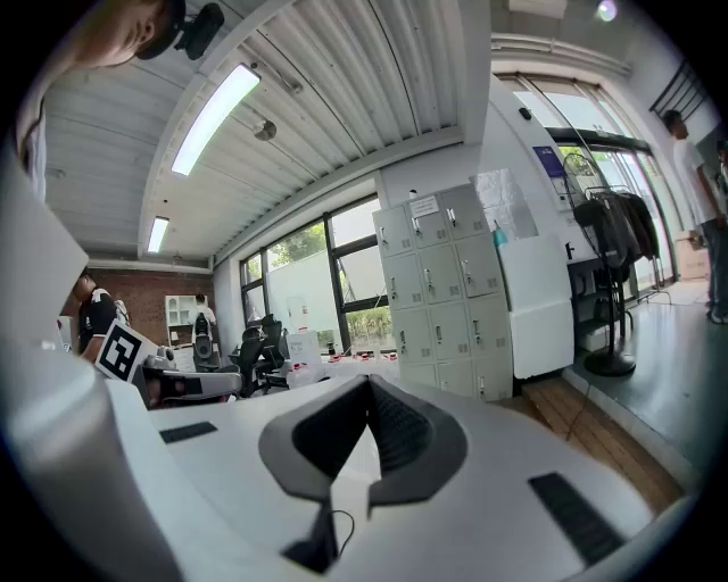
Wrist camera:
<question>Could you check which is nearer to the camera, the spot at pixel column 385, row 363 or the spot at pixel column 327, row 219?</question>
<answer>the spot at pixel column 385, row 363</answer>
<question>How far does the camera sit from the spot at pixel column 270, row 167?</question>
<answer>1.68m</answer>
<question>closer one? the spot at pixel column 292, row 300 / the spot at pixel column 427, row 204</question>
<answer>the spot at pixel column 427, row 204</answer>
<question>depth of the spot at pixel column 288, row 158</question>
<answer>1.64m</answer>
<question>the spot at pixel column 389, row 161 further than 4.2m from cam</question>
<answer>no</answer>
